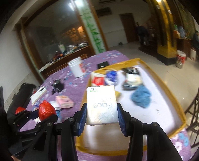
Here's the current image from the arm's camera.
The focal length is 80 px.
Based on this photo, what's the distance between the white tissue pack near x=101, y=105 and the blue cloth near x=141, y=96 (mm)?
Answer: Roughly 110 millimeters in a straight line.
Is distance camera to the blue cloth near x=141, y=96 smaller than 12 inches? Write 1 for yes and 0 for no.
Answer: 1
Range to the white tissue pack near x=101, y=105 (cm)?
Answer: 10.9 centimeters or so.
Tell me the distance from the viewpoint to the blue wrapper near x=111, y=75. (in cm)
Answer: 28.7 centimeters from the camera.
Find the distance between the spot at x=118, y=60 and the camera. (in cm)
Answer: Depth: 46.5 centimeters.
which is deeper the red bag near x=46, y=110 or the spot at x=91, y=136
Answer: My answer is the spot at x=91, y=136.
